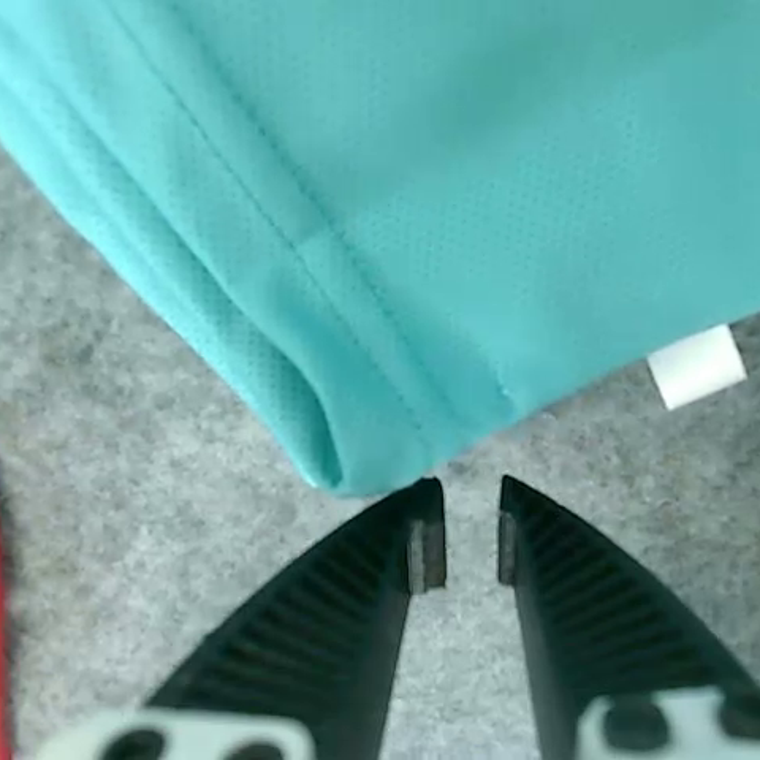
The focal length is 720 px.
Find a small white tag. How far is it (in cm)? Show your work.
Position in the image: (695, 369)
Endpoints: (656, 383), (738, 350)
Size in pixels = sqrt((738 - 656)^2 + (383 - 350)^2) = 88 px
Actual size ≈ 1.5 cm
Distance = focal length * actual size / size in pixels = 720 * 1.5 / 88 = 12.3 cm
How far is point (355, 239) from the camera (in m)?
0.111
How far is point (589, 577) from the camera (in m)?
0.105
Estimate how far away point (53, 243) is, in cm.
10.3
